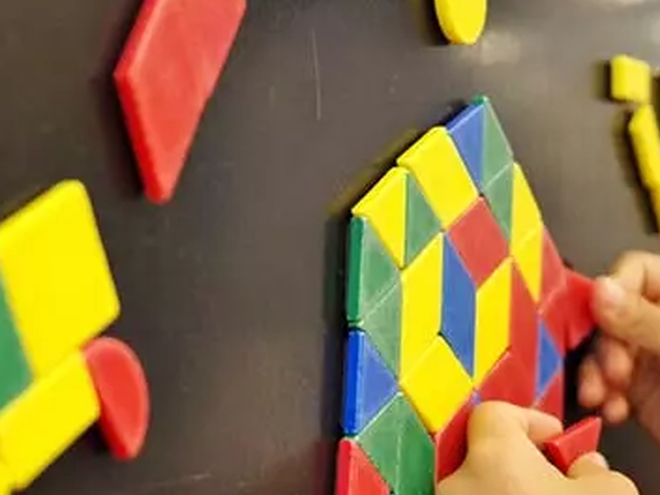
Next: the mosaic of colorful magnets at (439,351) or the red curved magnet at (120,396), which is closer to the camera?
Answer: The red curved magnet.
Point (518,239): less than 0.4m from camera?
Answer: No.
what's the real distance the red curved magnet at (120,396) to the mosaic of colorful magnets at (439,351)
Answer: 0.171m.
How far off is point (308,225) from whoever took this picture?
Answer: 0.698m.
